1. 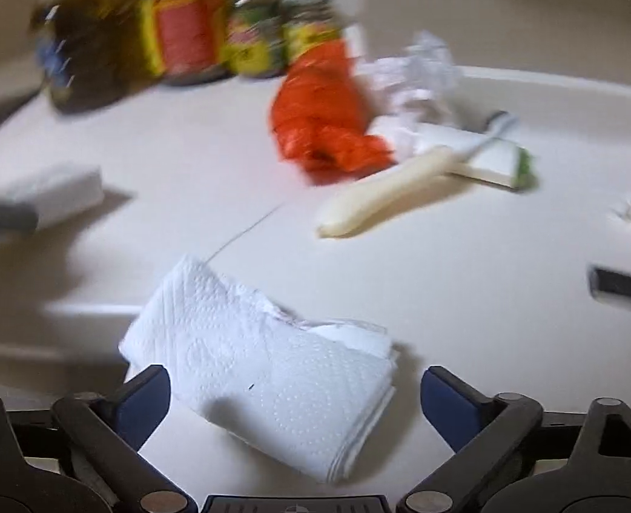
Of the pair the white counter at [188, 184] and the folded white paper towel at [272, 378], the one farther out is the white counter.
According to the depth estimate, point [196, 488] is 14.9 centimetres from the camera.
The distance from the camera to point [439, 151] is 28.4 centimetres.
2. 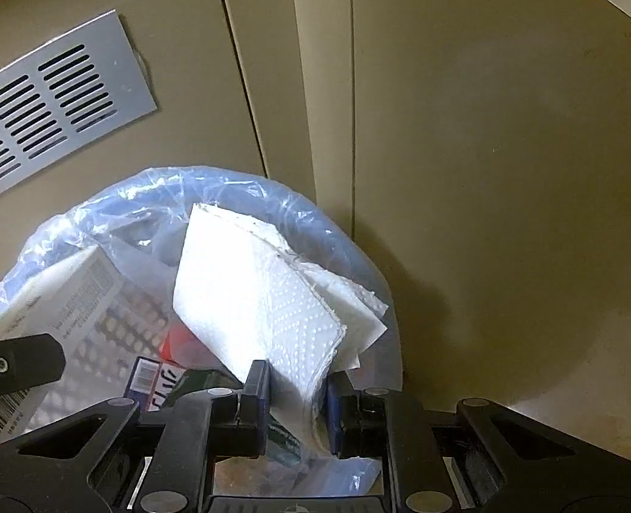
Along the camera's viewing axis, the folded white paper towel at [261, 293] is 14.3 centimetres out.
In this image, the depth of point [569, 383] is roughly 17.7 centimetres.
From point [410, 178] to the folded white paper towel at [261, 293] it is 14.4 centimetres.
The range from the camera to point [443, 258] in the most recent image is 25.7 centimetres.
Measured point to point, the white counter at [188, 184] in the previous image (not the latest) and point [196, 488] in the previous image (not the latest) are 23.4 centimetres apart.
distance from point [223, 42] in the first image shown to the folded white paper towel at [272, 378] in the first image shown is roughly 46.1 centimetres
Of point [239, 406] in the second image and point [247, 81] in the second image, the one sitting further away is point [247, 81] in the second image.
